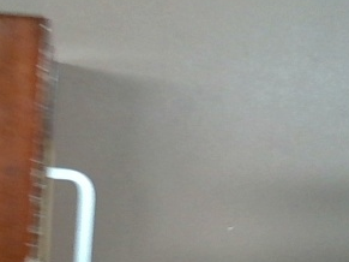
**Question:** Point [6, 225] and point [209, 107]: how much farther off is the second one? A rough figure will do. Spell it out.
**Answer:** twenty-five centimetres

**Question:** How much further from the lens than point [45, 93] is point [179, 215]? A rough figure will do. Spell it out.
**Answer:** twenty-four centimetres

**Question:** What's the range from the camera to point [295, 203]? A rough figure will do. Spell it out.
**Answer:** fifty-three centimetres

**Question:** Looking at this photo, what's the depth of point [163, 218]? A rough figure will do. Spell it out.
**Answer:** fifty centimetres

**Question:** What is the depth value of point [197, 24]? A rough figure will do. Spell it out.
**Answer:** fifty centimetres

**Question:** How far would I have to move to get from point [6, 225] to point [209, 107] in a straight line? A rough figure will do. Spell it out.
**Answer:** twenty-nine centimetres

